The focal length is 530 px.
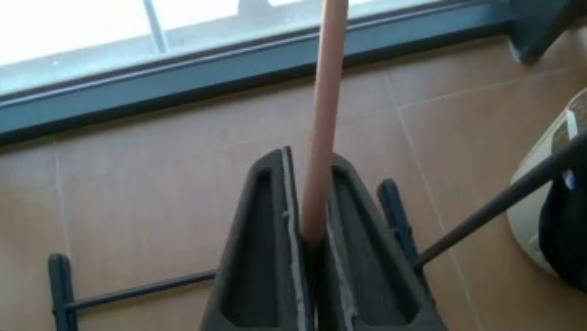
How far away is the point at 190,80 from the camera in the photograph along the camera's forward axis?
125.6 centimetres

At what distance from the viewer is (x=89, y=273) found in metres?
1.104

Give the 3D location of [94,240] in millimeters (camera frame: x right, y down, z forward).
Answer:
(-440, 167, 1136)

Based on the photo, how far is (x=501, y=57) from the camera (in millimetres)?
1371

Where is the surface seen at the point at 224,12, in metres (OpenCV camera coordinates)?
(-0.168, -0.369, 1.284)

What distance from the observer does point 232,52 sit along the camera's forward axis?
4.289 feet

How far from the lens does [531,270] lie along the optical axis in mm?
1146

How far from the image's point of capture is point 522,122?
1298 millimetres

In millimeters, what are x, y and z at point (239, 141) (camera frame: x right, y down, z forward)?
(-131, -55, 1252)

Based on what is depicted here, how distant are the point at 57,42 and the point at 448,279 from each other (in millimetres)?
1026

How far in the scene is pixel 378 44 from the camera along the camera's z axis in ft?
4.308

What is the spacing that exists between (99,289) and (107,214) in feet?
0.554

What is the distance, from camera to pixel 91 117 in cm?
122.1

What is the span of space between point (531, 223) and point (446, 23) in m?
0.557

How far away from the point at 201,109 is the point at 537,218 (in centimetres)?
77.1

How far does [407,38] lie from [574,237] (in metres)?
0.649

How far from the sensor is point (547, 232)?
3.000 feet

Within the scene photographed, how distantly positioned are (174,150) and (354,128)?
1.409 feet
